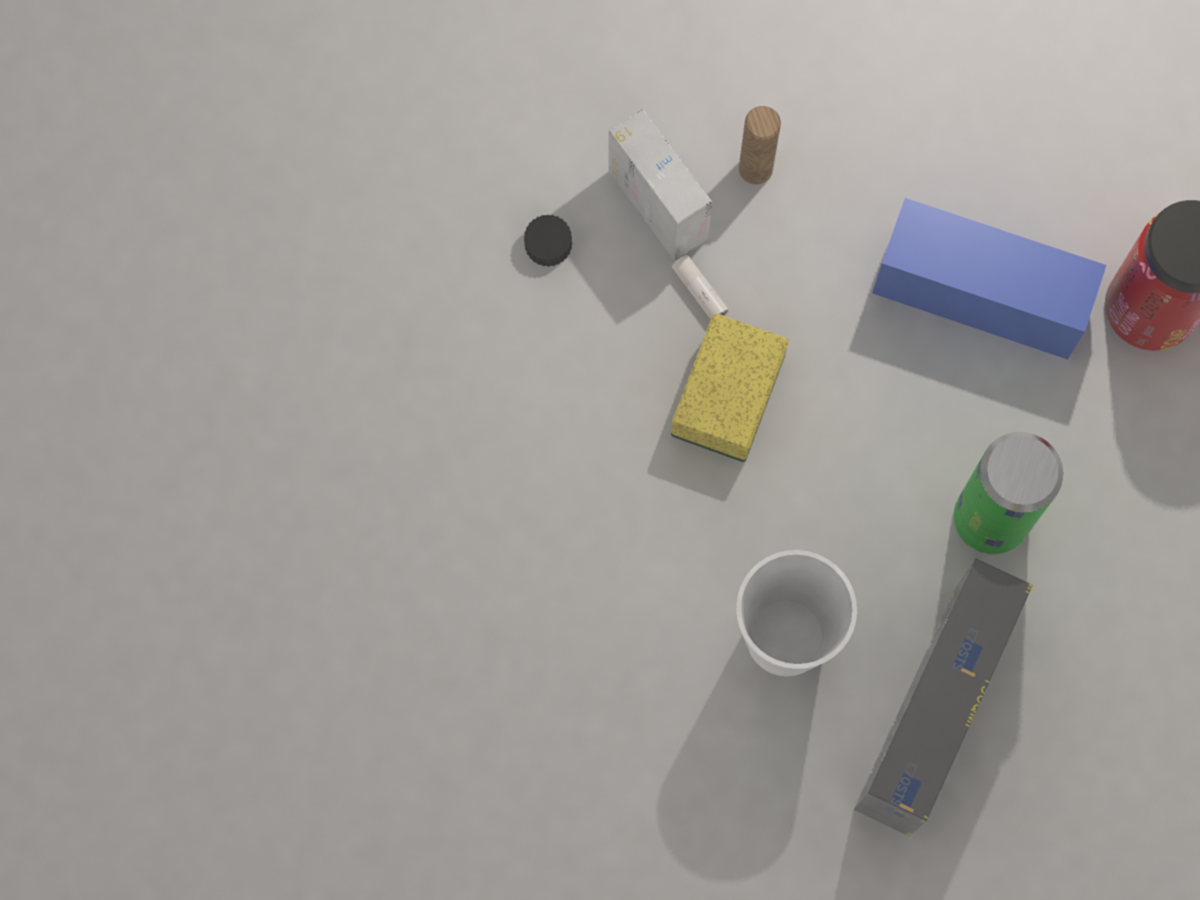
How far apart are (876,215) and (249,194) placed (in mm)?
449

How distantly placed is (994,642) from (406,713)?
0.397 metres

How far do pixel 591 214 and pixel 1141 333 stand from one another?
0.394 m

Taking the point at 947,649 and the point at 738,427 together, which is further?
the point at 738,427

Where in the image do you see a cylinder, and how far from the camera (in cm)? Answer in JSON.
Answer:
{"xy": [759, 144], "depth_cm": 164.9}

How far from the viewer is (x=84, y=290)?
1706 mm

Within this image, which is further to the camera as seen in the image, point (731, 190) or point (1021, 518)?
point (731, 190)

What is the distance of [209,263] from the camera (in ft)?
5.611

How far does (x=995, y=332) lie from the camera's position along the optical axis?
1.688 metres

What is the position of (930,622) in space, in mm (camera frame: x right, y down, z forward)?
(226, 118, 1640)

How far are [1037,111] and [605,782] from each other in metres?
0.576

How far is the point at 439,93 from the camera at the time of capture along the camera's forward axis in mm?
1743

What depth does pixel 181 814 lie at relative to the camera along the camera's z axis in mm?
1610

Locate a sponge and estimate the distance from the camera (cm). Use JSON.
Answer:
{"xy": [729, 387], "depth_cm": 164.8}

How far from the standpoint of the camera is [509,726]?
5.328ft

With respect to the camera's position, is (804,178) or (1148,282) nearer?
(1148,282)

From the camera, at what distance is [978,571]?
5.092ft

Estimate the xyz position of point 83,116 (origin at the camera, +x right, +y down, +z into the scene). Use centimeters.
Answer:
(-37.4, -24.2, 174.0)

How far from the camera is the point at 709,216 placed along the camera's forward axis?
1666 mm
